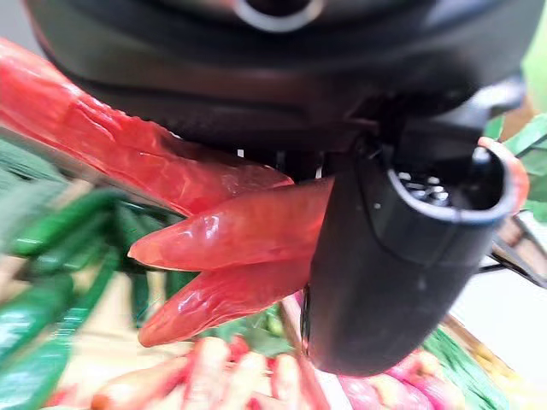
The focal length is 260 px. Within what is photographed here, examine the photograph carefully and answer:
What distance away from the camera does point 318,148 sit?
72 mm

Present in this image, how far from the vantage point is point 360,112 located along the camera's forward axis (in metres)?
0.051

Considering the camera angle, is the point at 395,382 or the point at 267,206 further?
the point at 395,382

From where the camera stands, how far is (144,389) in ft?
0.787

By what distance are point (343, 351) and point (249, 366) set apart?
0.293 m

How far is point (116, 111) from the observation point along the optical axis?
0.082 metres

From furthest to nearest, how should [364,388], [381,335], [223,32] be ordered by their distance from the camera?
[364,388] → [381,335] → [223,32]

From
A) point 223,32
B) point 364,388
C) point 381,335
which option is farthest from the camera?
point 364,388

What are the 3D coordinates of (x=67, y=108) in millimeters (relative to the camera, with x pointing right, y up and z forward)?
(-67, 33, 79)

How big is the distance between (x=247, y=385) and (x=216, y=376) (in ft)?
0.128

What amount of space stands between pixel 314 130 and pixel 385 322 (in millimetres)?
47

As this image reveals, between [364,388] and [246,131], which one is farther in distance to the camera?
[364,388]

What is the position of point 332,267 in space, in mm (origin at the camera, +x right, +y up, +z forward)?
(11, -12, 61)

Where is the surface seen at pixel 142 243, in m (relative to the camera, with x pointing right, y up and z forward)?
(-0.050, -0.009, 0.089)

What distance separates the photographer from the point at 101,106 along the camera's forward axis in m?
0.081

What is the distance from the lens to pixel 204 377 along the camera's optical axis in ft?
0.916

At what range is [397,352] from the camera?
0.066 meters

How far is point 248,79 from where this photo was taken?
4.5cm

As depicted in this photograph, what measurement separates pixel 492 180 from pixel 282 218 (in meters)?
0.051

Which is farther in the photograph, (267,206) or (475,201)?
(267,206)

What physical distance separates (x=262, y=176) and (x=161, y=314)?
0.063 m

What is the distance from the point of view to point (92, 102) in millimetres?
80

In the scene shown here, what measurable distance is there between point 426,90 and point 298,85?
2.3 cm
